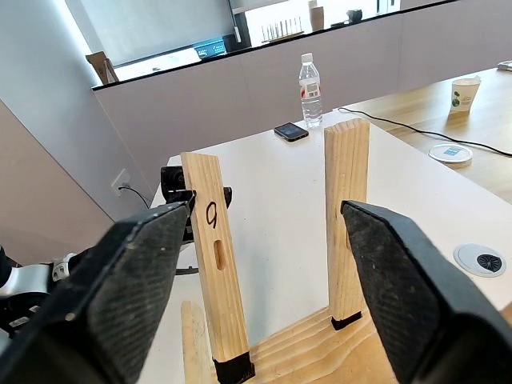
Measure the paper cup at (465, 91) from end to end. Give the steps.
Real size ≈ 9.4 cm
Edge pixels: (464, 111), (466, 78)
Size in the image = √((466 − 464)² + (111 − 78)²) = 33 px
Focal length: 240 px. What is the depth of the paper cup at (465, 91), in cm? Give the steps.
Distance from the camera = focal length × real size / size in the image = 240 × 9.4 / 33 = 68.4 cm
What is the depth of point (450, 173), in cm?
50.8
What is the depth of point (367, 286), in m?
0.080
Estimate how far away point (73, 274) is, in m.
0.056
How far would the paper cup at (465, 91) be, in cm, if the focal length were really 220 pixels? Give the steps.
Distance from the camera = focal length × real size / size in the image = 220 × 9.4 / 33 = 62.7 cm
